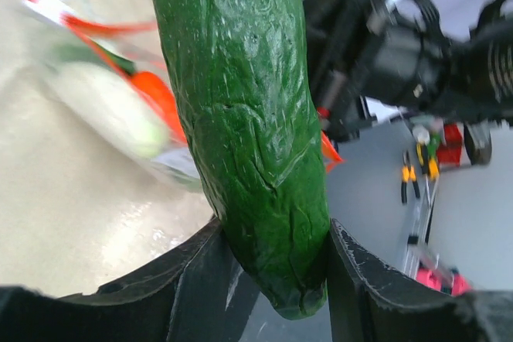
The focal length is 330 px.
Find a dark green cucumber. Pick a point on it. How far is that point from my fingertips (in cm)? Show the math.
Where the fingertips would meet: pixel (279, 222), depth ≈ 14.8 cm
Dark green cucumber: pixel (231, 24), depth ≈ 8.2 cm
Forward = object depth - fingertip depth = 8.2 - 14.8 = -6.6 cm
Right of the fingertips ≈ -0.9 cm
Down from the fingertips ≈ -5.9 cm
Total distance = sqrt(forward^2 + right^2 + down^2) = sqrt((-6.6)^2 + (-0.9)^2 + (-5.9)^2) = 8.9 cm
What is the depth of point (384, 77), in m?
0.213
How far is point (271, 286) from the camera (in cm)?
12.1
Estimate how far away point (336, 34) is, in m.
0.196
